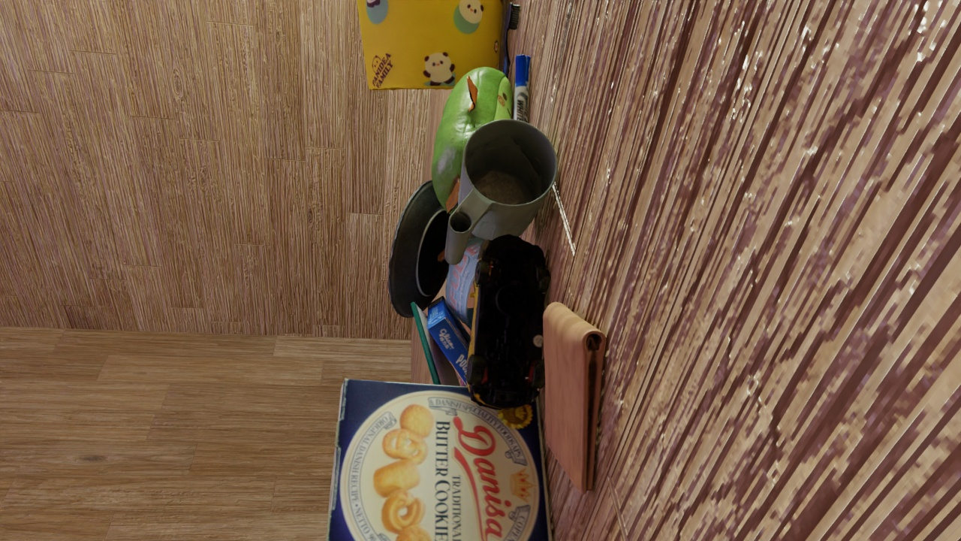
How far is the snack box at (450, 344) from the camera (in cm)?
81.9
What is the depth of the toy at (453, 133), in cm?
80.6
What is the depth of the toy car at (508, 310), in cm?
61.5
